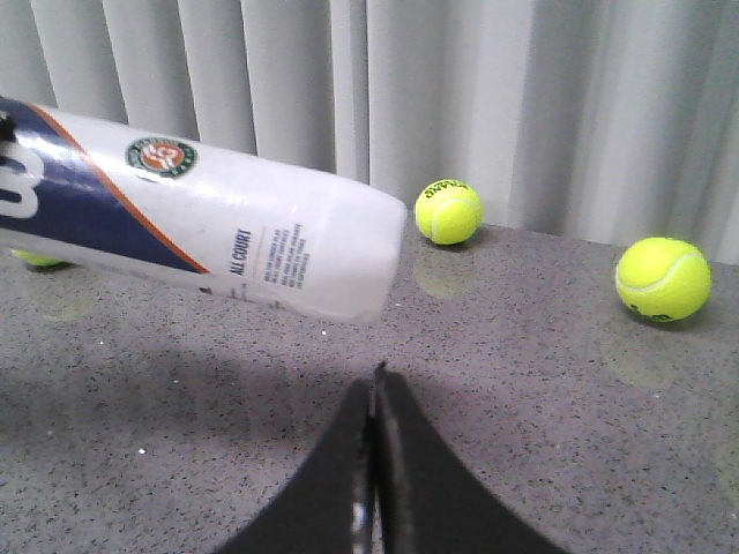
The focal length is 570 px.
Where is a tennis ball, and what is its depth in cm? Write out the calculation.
Location: (663, 274)
Endpoints: (663, 238), (663, 321)
Apparent size = 321 - 238 = 83 px
Actual size: about 6.6 cm
Depth = focal length * actual size / apparent size = 570 * 6.6 / 83 = 45.3 cm
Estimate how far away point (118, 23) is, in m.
0.742
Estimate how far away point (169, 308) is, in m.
0.495
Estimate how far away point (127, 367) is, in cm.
42.4
